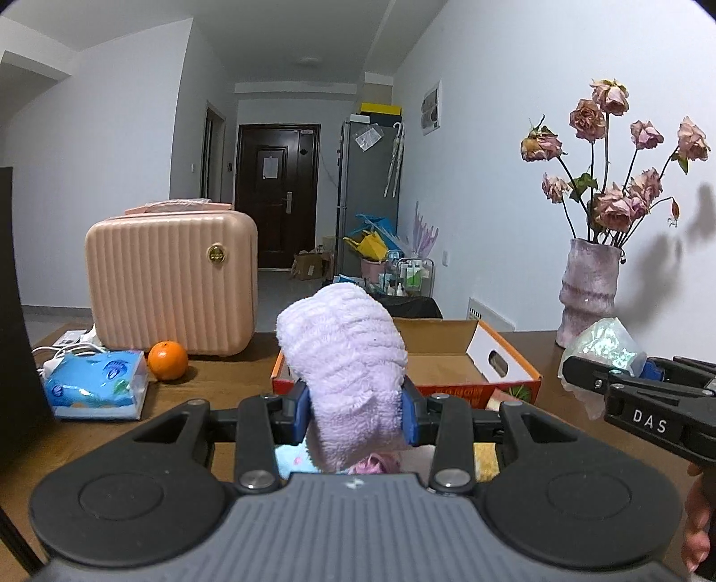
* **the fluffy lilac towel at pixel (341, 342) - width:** 0.04 metres
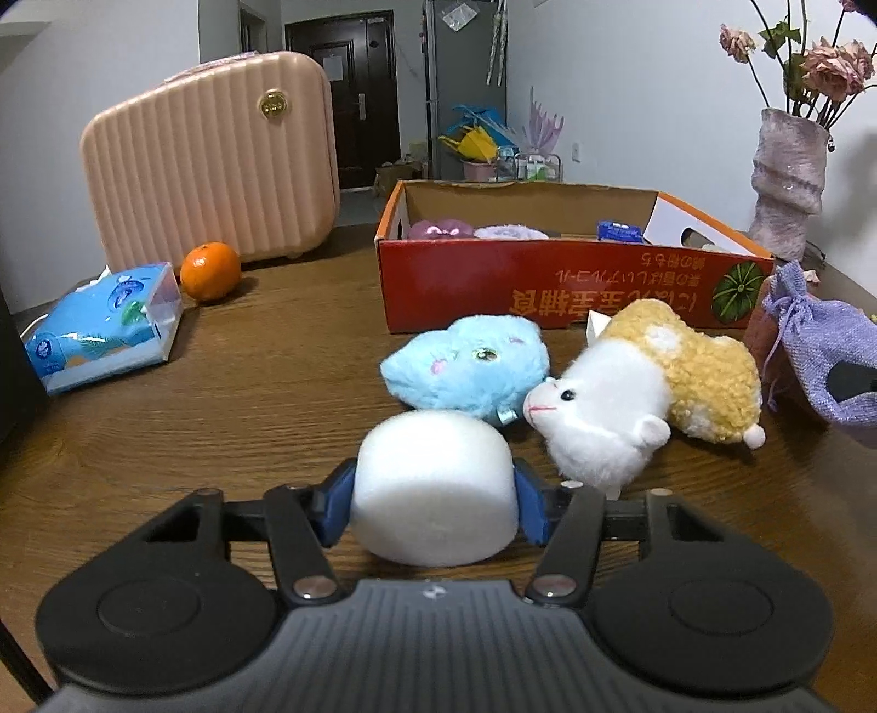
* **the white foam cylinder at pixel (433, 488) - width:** 0.05 metres
